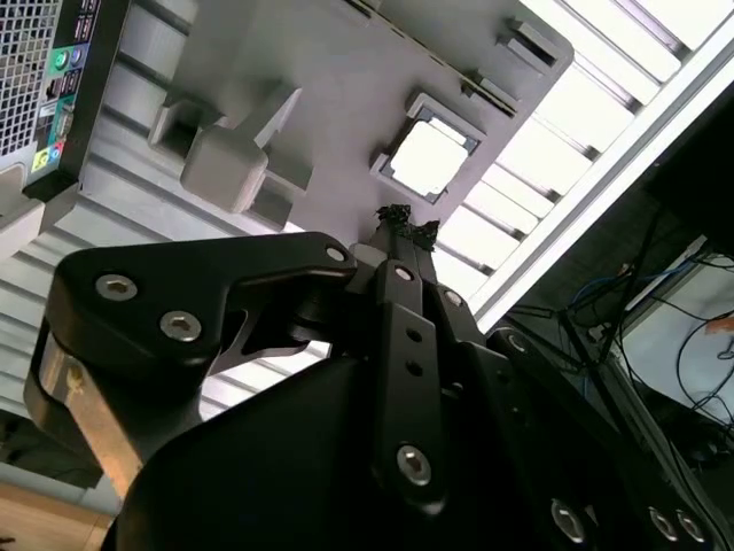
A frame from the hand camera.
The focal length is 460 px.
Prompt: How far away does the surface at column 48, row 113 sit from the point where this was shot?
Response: 276 millimeters

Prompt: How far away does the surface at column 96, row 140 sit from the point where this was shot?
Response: 332 millimeters

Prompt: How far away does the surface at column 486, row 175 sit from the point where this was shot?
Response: 341 millimeters

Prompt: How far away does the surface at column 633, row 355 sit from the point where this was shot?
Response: 1362 millimeters

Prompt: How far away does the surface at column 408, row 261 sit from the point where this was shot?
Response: 142 millimeters

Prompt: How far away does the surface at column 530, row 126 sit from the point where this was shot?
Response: 321 millimeters

